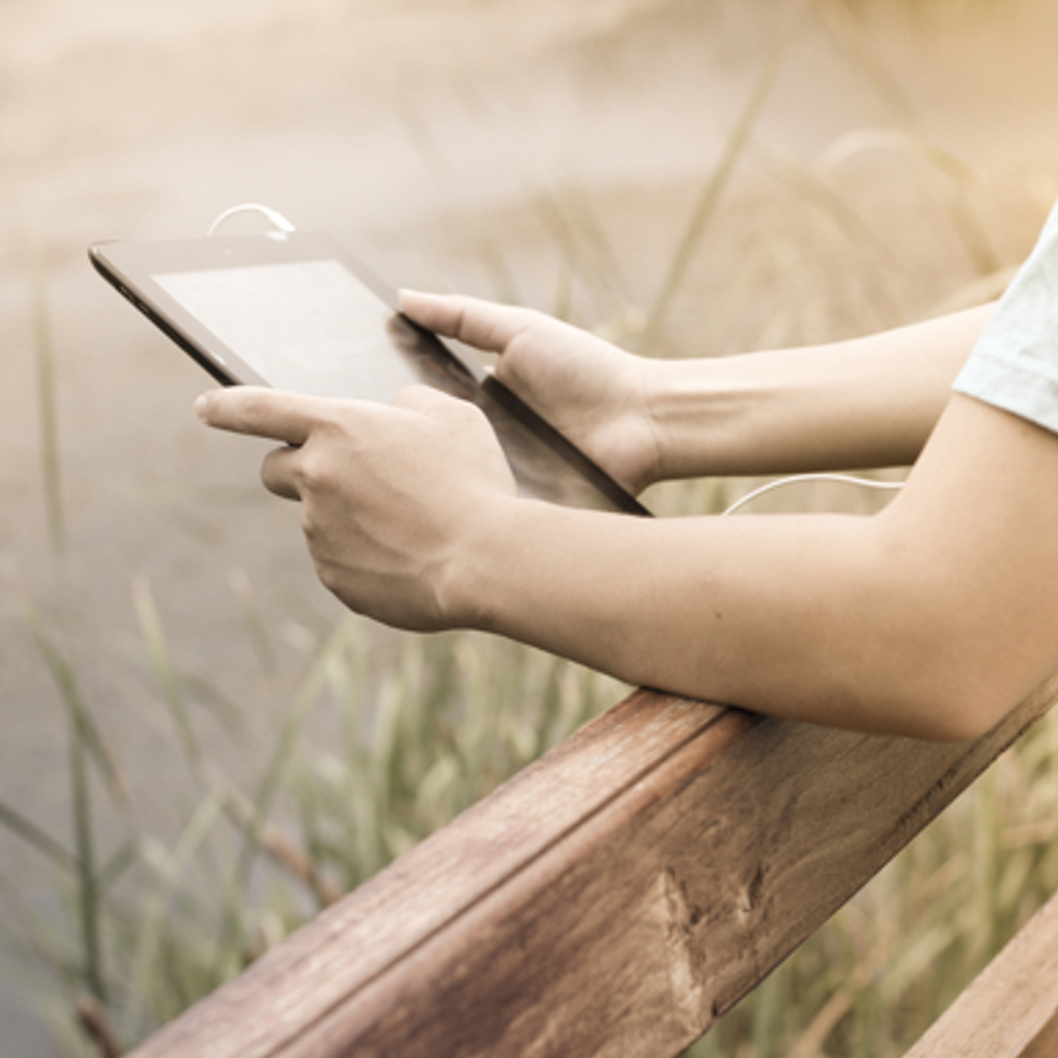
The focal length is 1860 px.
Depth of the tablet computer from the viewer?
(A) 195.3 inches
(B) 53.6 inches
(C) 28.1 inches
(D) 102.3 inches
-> C
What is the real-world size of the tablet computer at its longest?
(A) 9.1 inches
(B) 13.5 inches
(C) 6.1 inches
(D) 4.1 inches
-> A
